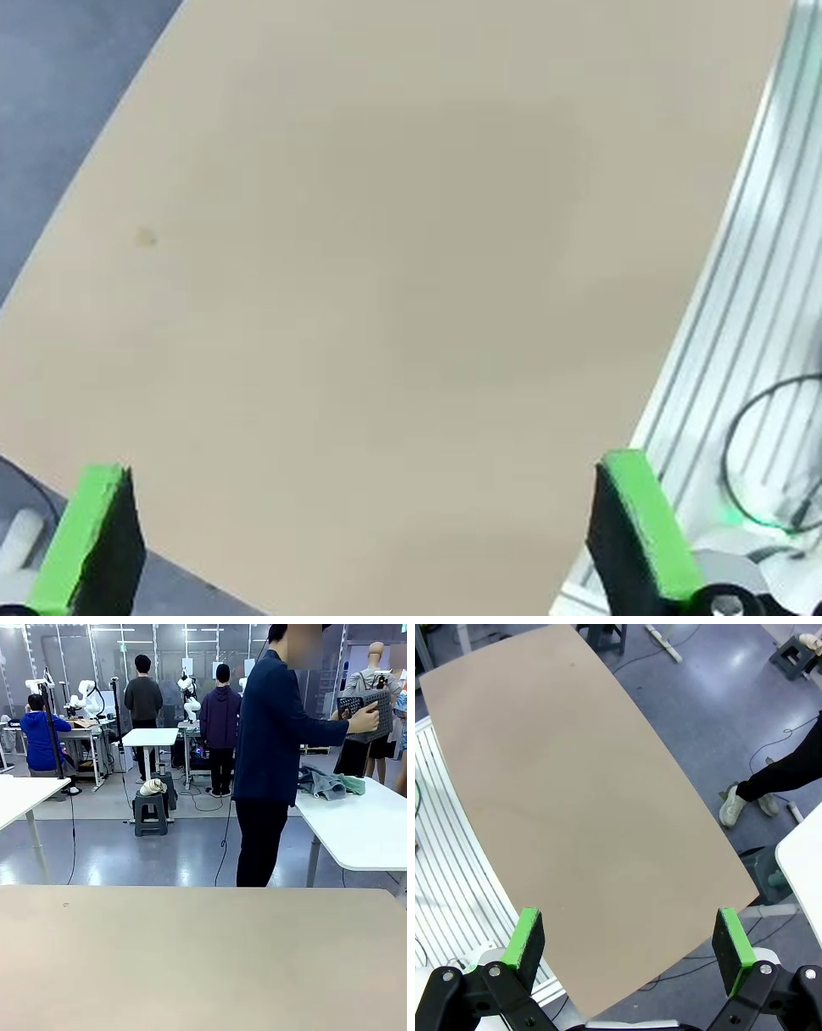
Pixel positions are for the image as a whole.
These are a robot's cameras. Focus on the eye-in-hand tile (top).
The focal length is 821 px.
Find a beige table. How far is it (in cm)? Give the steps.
Pixel: (413, 197)
Opposite edges: (171, 22), (695, 284)
Size in pixels = sqrt((695 - 171)^2 + (284 - 22)^2) = 586 px
Physical size ≈ 59.5 cm
Depth = focal length * physical size / size in pixels = 821 * 59.5 / 586 = 83.4 cm
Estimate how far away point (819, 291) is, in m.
0.876
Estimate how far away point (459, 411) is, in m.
0.727
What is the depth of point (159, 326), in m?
0.756
